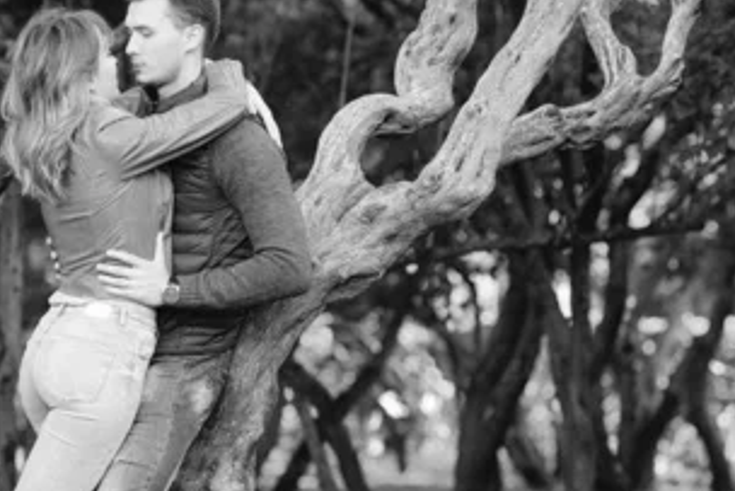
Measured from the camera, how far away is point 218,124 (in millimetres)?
5579

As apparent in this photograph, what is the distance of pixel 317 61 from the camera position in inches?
498

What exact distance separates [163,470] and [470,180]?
153cm

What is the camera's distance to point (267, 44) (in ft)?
39.7

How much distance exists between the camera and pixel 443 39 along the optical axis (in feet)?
22.4

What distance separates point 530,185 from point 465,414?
315 centimetres

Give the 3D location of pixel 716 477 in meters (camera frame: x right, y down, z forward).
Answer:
(3.75, 2.49, 20.82)

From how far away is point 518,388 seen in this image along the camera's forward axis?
527 inches

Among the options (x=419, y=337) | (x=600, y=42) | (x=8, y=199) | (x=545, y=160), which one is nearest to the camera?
(x=600, y=42)

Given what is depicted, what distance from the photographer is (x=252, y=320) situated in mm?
6110

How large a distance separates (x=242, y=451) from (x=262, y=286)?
29.2 inches

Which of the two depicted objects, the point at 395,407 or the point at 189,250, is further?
the point at 395,407

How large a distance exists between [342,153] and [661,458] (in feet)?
60.7

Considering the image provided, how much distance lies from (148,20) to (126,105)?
31cm

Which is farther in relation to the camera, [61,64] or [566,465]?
[566,465]

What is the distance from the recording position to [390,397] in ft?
77.4

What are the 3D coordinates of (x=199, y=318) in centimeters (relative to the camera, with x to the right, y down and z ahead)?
(-50, 22, 583)

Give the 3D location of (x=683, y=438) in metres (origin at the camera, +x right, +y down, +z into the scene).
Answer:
(3.96, 2.42, 24.37)

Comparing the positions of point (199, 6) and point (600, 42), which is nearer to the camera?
point (199, 6)

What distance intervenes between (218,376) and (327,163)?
0.87 metres

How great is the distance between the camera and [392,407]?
24284mm

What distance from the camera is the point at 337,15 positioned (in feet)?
40.5

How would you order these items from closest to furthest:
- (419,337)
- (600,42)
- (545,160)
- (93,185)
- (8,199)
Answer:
1. (93,185)
2. (600,42)
3. (8,199)
4. (545,160)
5. (419,337)
